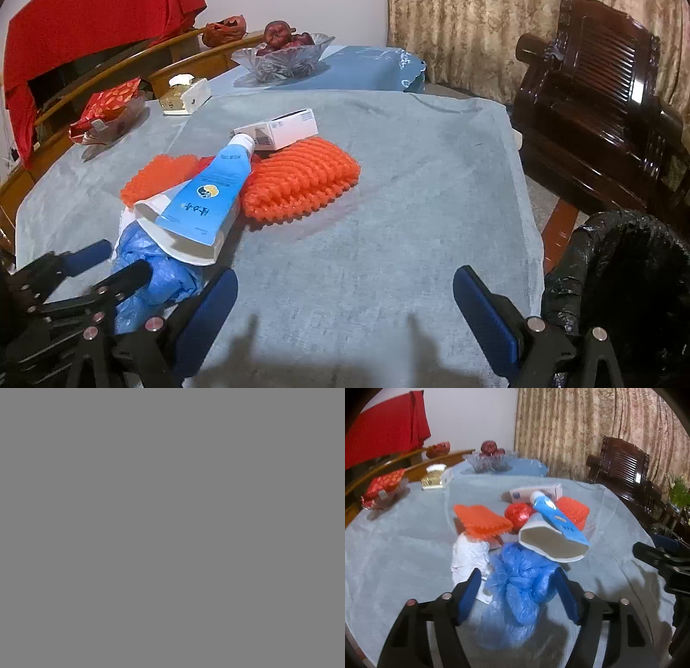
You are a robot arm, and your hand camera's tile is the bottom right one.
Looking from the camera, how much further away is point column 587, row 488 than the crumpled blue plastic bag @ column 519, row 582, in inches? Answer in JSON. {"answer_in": 10.7}
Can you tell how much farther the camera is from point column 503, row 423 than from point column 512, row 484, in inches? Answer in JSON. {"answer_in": 48.5}
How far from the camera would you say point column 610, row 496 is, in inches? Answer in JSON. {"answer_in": 13.0}
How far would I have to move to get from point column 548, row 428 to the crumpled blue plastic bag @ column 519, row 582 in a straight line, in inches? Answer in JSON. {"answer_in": 91.1}
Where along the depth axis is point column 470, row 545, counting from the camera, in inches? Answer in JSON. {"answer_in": 6.0}
